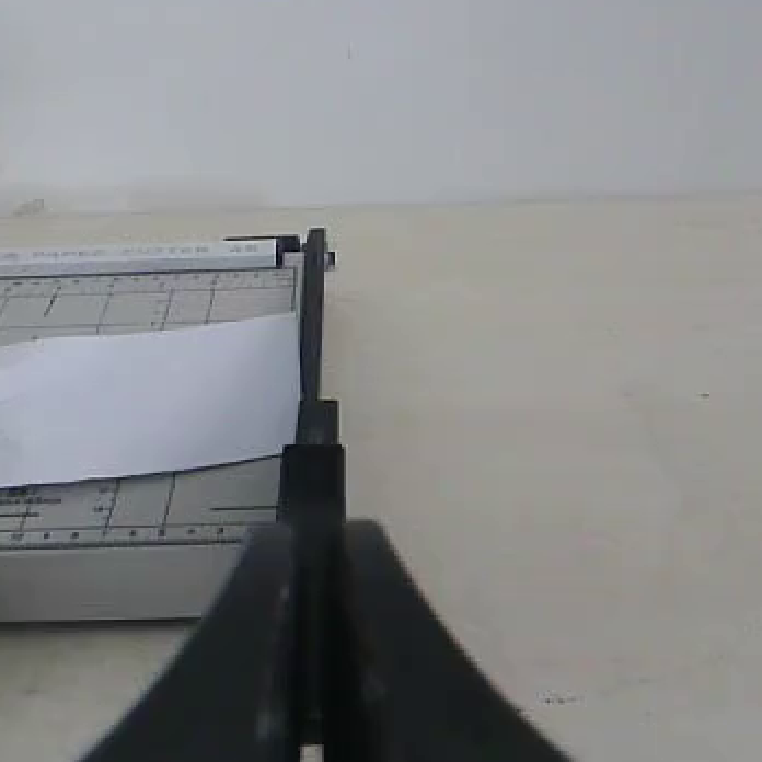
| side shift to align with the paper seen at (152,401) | Left 2.5 inches. |
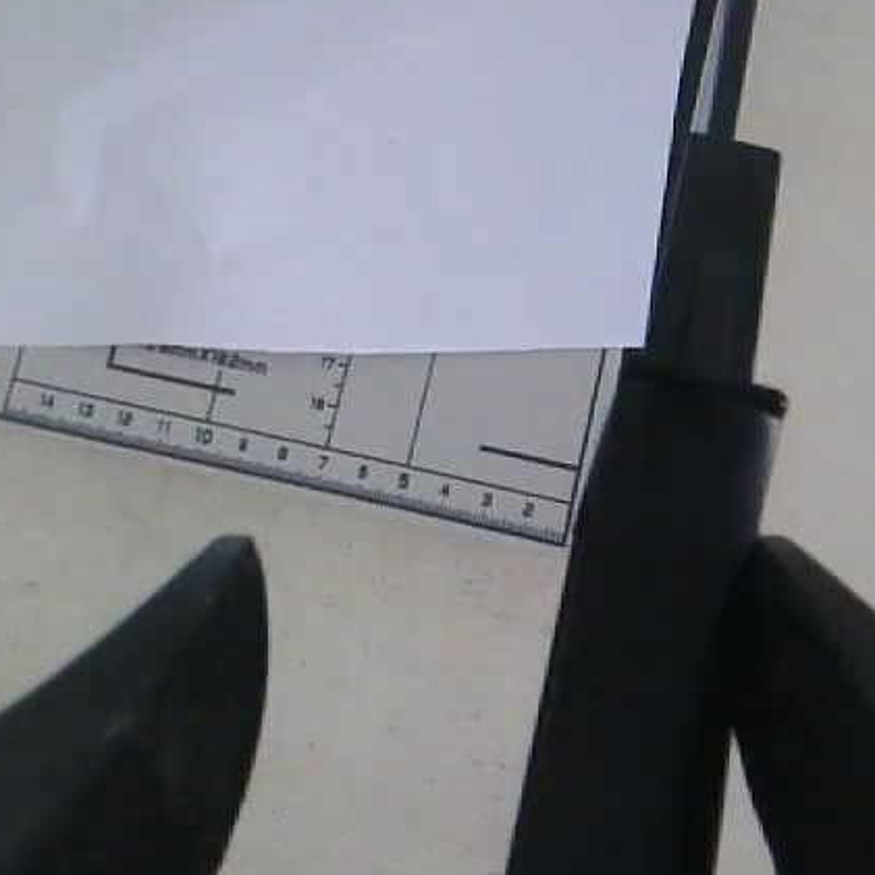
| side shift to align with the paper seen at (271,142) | Left 2.2 inches. |
